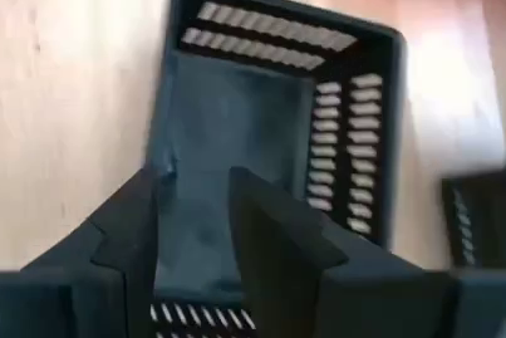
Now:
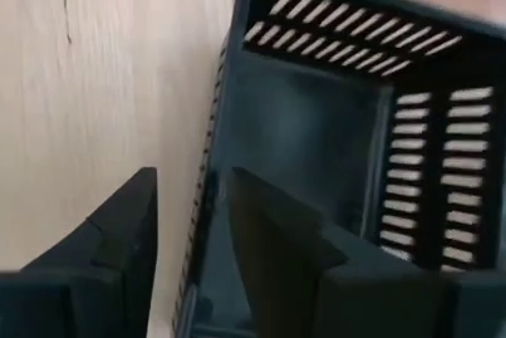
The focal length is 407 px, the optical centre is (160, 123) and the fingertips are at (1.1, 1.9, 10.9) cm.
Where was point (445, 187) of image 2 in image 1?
[351, 158]
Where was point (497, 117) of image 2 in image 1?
[385, 101]
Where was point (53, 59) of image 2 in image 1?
[24, 66]
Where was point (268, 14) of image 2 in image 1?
[199, 21]
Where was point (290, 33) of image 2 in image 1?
[220, 35]
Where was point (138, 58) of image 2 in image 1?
[96, 60]
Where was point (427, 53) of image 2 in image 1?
[336, 50]
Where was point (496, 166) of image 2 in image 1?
[384, 139]
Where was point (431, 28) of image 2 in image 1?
[333, 29]
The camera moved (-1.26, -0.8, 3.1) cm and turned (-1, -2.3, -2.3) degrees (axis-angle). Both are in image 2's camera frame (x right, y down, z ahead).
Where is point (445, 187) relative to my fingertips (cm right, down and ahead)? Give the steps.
Same point in image 1: (351, 158)
Lens distortion: small
With the camera's turn undone = (351, 158) rotated by (1, 2.3, 2.3) degrees = (370, 160)
Shift in x = 370 - 445 = -75 px
Pixels from centre = 370 - 160 = 210 px
Depth = (focal length × move right - pixels from centre × move ahead) / shift = (407 × (-1.26) - 210 × 3.1) / (-75) = (-512.82 - 651) / (-75) = -1163.82 / (-75) = 15.5 cm
Right of the camera ≈ 11.0 cm
Down from the camera ≈ 2.5 cm
From the fingertips = (right, down, depth) - fingertips = (11.0, 2.5, 15.5) - (1.1, 1.9, 10.9) = (9.9, 0.6, 4.6) cm
Between the fingers? no
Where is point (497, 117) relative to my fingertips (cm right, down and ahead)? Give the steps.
Same point in image 1: (385, 101)
Lens distortion: small
With the camera's turn undone = (385, 101) rotated by (1, 2.3, 2.3) degrees = (408, 103)
Shift in x = 408 - 497 = -89 px
Pixels from centre = 408 - 160 = 248 px
Depth = (focal length × move right - pixels from centre × move ahead) / shift = (407 × (-1.26) - 248 × 3.1) / (-89) = (-512.82 - 768.8) / (-89) = -1281.62 / (-89) = 14.4 cm
Right of the camera ≈ 12.1 cm
Down from the camera ≈ -0.2 cm
From the fingertips = (right, down, depth) - fingertips = (12.1, -0.2, 14.4) - (1.1, 1.9, 10.9) = (11.0, -2.1, 3.5) cm
Between the fingers? no
